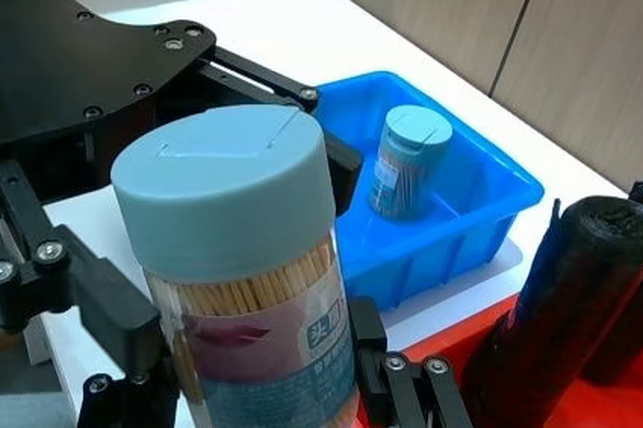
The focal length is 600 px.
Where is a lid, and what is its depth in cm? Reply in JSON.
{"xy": [224, 191], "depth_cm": 10.7}
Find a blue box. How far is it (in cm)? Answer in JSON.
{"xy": [392, 259], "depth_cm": 34.8}
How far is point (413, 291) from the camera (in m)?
0.408
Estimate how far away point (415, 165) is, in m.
0.431
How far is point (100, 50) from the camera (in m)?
0.169
